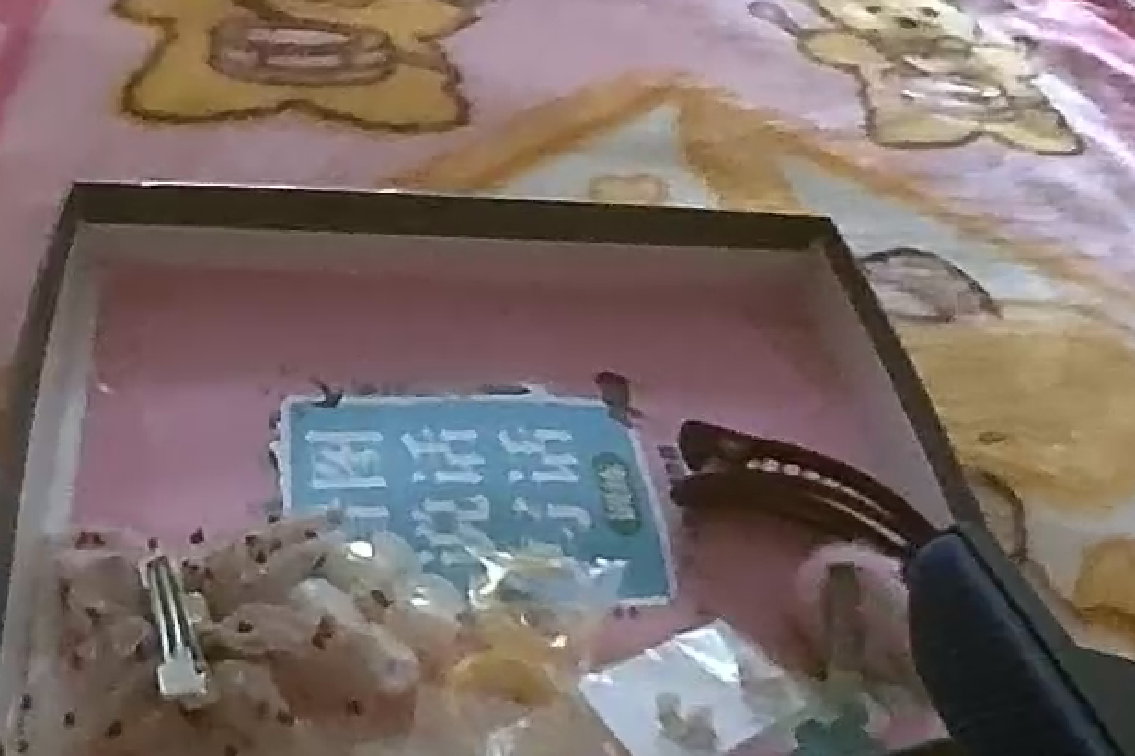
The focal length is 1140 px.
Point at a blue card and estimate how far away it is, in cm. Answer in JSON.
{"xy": [521, 475], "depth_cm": 36.4}
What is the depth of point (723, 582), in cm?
34.6
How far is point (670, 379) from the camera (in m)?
0.414
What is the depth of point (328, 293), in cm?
41.7
